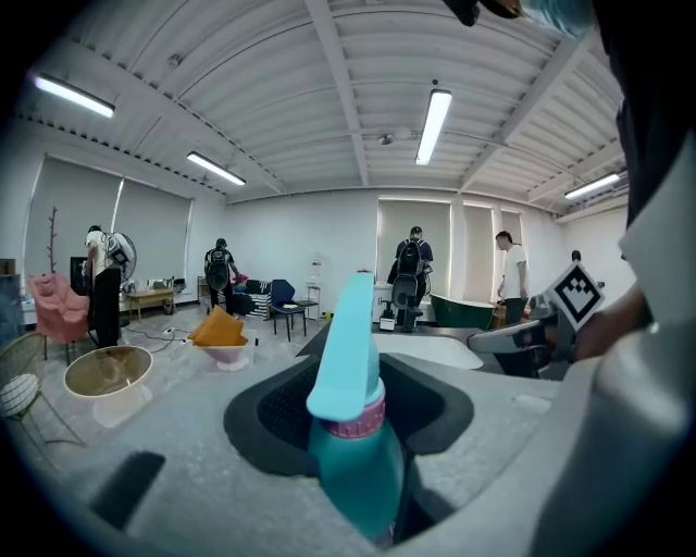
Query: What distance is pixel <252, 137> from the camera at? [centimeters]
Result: approx. 182.2cm
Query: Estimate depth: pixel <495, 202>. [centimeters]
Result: approx. 277.4cm
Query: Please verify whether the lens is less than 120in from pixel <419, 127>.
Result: yes
